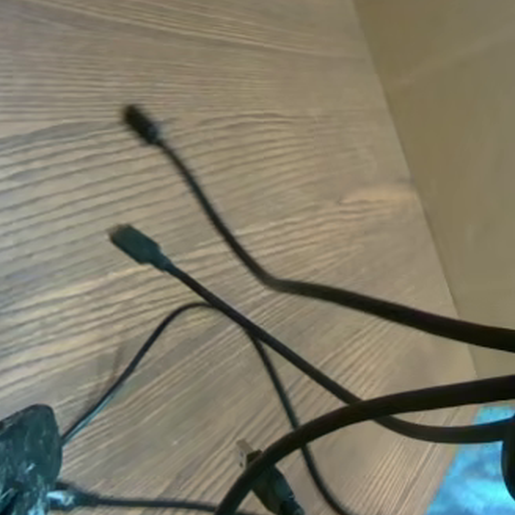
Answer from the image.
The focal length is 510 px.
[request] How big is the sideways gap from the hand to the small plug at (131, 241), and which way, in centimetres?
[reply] 14.8 left
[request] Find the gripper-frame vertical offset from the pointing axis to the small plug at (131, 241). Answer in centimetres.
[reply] 9.6 down
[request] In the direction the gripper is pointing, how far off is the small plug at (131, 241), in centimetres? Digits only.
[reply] 30.1
